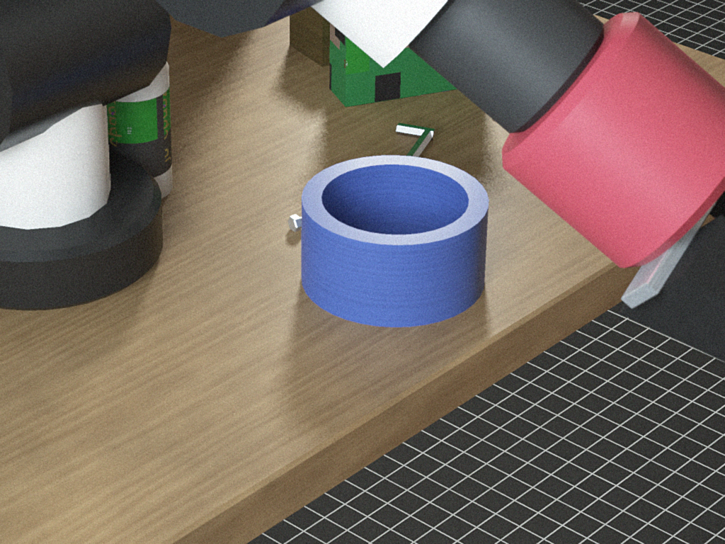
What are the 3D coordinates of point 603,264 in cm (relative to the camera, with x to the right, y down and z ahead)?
(12.9, -0.4, 114.7)

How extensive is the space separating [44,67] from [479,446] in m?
1.075

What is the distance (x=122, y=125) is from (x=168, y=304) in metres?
0.122

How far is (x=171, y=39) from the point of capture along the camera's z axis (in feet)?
4.552

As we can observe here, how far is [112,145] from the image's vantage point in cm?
118.0

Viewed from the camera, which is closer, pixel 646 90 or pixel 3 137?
pixel 646 90

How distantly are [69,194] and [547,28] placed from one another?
1.346 ft

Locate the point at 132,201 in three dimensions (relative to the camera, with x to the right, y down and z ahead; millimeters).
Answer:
(-121, -37, 1126)

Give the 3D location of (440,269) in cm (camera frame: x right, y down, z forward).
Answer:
(3.9, -0.1, 107.9)

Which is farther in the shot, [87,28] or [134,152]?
[134,152]

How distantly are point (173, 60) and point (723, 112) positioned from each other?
0.656 meters

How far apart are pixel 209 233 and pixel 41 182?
0.117 meters

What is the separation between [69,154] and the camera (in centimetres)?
108.6

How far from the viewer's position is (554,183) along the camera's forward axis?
76.0 centimetres

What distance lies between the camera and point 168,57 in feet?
4.473

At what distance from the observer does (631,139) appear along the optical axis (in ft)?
2.441

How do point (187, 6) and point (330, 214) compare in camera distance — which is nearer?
point (187, 6)

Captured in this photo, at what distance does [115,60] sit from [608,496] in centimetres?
102.0

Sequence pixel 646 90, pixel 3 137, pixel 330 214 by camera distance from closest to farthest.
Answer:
pixel 646 90
pixel 3 137
pixel 330 214

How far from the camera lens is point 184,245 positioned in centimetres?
115.8

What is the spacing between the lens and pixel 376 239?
106.9cm

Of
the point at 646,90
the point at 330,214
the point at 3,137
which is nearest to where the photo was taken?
the point at 646,90

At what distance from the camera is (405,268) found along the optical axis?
107.2 cm
